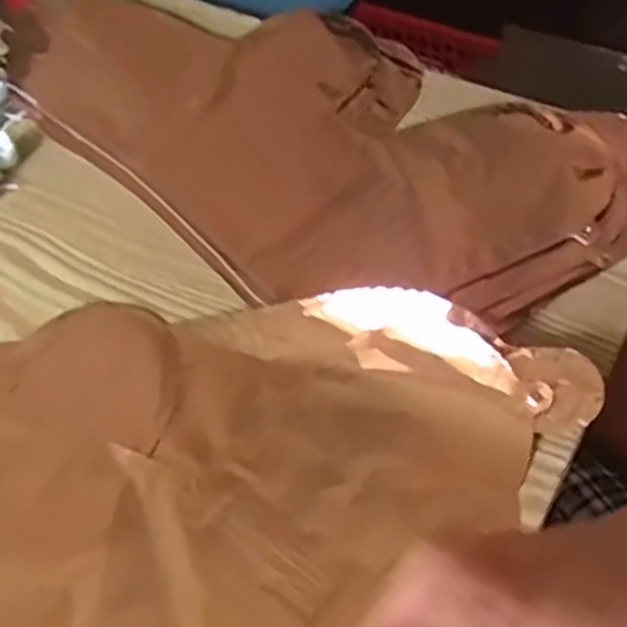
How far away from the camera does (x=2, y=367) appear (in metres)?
0.44

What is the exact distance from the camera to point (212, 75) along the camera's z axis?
56.7 centimetres

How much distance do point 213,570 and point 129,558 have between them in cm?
4.0

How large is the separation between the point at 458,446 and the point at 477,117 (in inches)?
9.59

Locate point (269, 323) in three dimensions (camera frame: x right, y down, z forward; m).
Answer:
(-0.024, 0.005, 0.437)

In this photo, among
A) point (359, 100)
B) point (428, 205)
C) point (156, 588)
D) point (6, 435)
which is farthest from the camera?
point (359, 100)

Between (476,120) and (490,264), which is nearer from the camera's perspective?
(490,264)

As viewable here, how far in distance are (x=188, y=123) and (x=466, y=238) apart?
20.6 cm

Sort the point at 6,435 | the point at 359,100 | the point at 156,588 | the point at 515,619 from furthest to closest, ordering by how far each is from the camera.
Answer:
1. the point at 359,100
2. the point at 6,435
3. the point at 156,588
4. the point at 515,619

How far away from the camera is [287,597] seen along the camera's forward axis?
0.35 metres

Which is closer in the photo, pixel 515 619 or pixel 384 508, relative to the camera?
pixel 515 619

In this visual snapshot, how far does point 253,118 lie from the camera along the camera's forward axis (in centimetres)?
54.8

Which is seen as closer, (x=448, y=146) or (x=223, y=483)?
(x=223, y=483)

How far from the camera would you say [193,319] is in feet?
1.47

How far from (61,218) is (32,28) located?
194mm

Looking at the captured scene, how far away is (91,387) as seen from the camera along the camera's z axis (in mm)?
427

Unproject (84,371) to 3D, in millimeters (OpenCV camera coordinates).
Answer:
(-121, 31, 432)

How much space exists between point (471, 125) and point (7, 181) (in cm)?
30.1

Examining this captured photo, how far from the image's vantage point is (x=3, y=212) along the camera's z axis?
0.52 metres

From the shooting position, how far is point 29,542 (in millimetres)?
387

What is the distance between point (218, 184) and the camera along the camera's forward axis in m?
0.51

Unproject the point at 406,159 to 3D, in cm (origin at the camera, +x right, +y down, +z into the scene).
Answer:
(5.9, -9.7, 50.8)

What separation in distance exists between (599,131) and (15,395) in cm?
37.3
